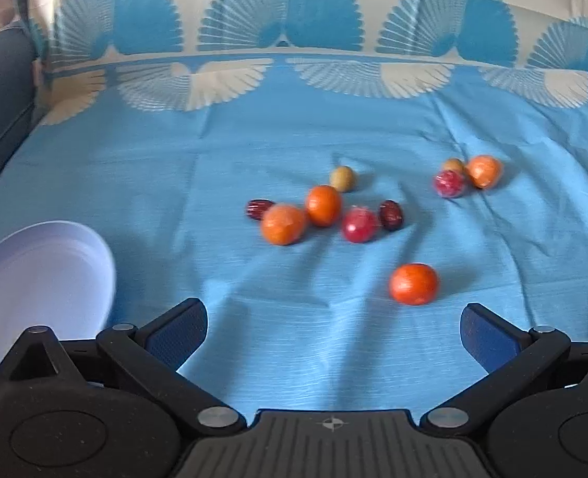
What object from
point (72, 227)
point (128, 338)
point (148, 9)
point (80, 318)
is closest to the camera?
point (128, 338)

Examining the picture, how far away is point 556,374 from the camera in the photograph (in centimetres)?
7.3

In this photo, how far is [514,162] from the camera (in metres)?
0.391

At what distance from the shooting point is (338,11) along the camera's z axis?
53.3 centimetres

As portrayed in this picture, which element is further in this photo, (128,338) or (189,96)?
(189,96)

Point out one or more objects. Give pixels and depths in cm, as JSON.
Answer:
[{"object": "lone orange fruit", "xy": [412, 282], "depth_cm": 27.4}]

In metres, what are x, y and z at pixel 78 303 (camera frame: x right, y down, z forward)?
(-0.186, 0.057, 0.295)

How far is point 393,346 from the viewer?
0.264 metres

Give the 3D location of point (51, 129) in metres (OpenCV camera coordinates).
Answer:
(-0.380, -0.160, 0.504)

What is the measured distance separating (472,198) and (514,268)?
3.76 inches

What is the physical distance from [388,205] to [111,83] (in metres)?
0.515

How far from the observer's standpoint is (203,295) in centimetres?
30.5

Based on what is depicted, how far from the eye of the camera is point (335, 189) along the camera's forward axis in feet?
1.136

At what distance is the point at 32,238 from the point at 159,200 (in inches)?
5.67

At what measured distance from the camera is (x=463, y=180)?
1.181 ft

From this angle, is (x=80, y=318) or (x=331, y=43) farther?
(x=331, y=43)

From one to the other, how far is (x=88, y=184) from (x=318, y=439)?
44.4 centimetres

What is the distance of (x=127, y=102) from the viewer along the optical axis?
536 millimetres
